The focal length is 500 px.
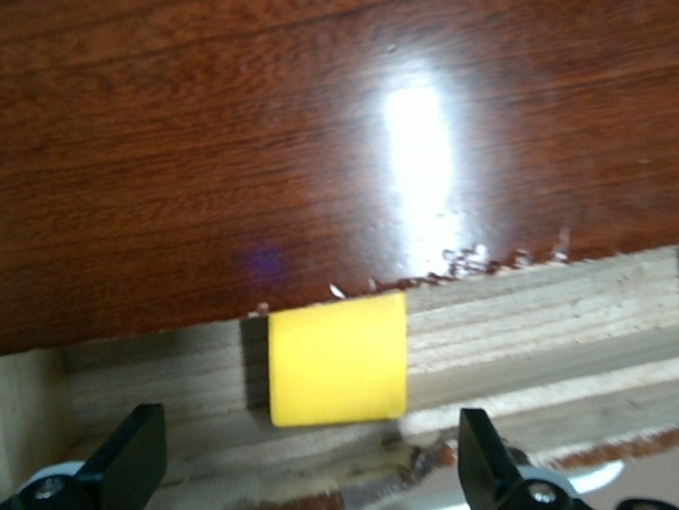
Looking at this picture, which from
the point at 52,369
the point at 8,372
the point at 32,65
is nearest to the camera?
the point at 32,65

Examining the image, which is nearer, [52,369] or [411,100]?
[411,100]

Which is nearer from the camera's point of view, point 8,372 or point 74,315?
point 74,315

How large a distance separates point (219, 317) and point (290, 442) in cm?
7.8

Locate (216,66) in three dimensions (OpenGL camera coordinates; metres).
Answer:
(-0.033, 0.050, -0.132)

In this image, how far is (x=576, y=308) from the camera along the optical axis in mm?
241

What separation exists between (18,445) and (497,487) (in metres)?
0.160

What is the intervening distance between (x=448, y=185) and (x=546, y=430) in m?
0.106

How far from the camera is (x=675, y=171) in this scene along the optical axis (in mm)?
147

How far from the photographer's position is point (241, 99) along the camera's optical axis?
5.24 inches

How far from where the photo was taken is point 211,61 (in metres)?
0.132

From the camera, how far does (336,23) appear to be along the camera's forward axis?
0.443ft

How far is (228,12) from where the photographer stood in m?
0.132

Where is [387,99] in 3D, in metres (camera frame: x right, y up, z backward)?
(0.013, 0.043, -0.137)

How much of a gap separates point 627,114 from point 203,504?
181 millimetres

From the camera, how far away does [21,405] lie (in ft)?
0.594

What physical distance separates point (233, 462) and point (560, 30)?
18.1 centimetres

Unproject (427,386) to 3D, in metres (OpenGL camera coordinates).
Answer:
(0.038, -0.057, -0.219)

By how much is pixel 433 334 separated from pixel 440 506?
7.2 cm

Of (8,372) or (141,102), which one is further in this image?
(8,372)

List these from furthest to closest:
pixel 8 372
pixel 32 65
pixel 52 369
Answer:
pixel 52 369, pixel 8 372, pixel 32 65

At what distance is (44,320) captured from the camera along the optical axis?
0.131 metres

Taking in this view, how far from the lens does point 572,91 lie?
142 millimetres
